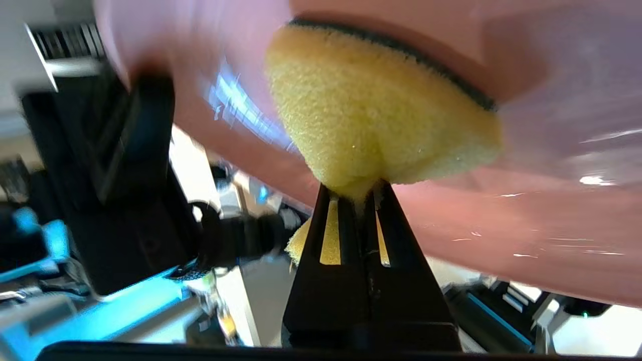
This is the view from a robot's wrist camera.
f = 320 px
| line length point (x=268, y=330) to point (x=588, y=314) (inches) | 53.4 |
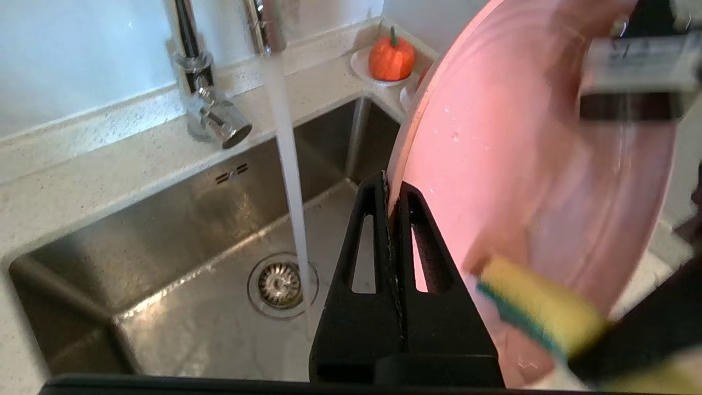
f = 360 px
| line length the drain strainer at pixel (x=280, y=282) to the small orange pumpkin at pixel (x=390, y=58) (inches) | 16.5 |
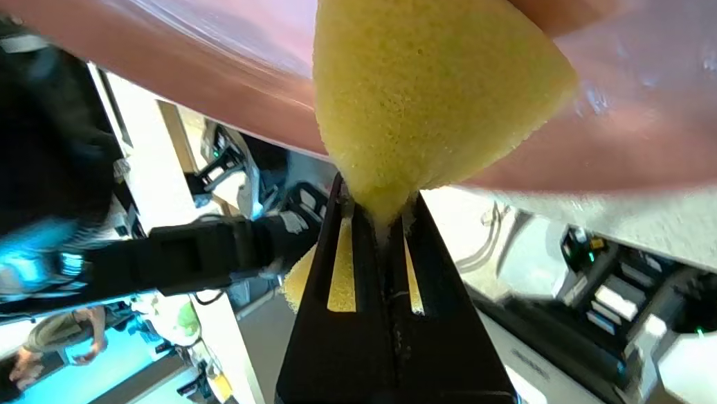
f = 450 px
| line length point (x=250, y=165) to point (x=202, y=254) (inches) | 66.8 |
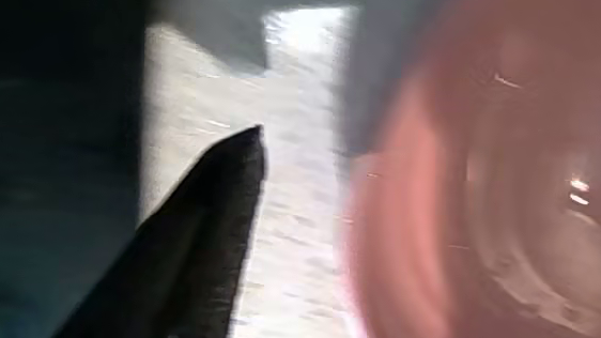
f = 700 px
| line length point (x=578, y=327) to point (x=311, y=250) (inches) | 3.3 |
